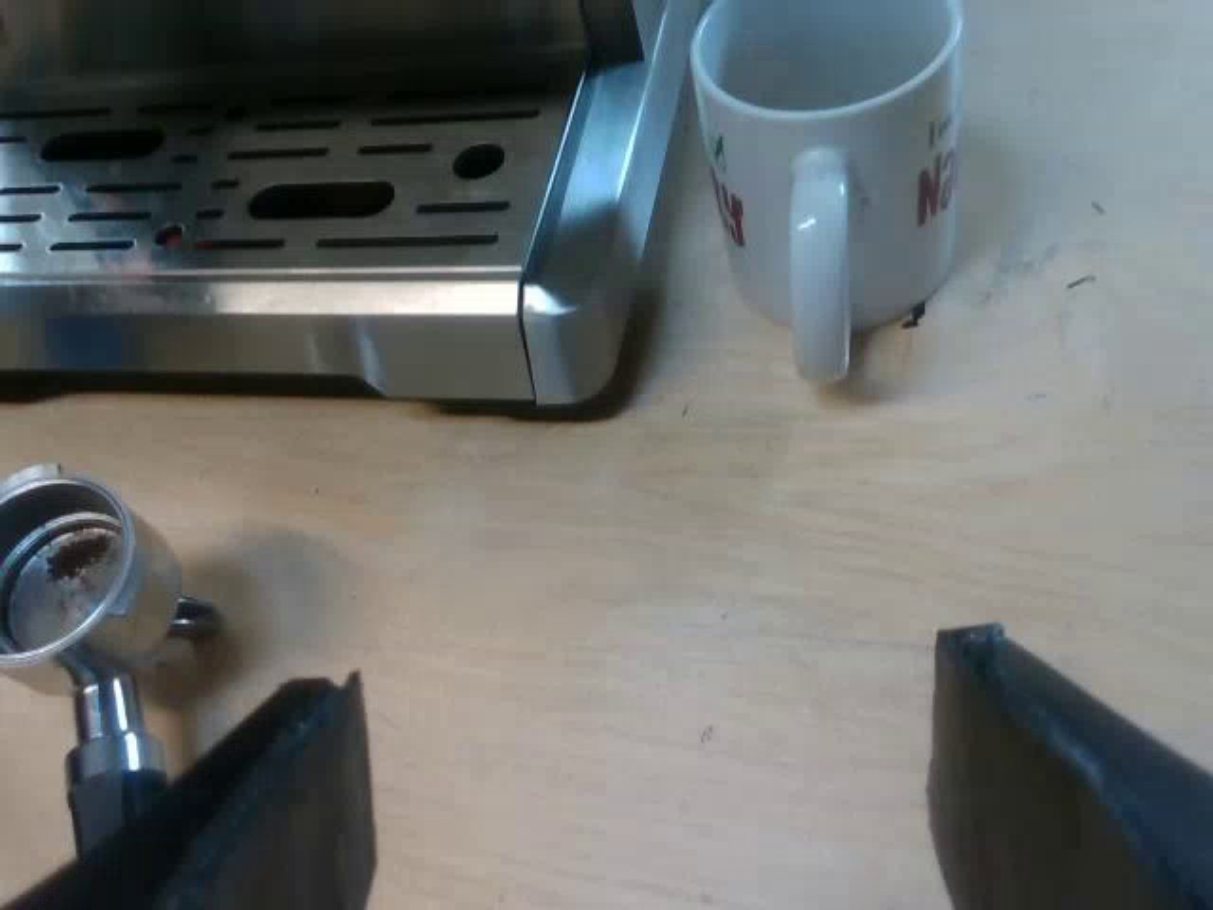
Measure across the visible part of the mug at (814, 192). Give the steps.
True span ≈ 7.9 cm
Edge pixels: (713, 192), (958, 192)
Apparent span = 958 - 713 = 245 px
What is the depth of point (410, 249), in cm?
38.9
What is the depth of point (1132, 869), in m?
0.078
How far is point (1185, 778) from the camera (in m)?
0.083
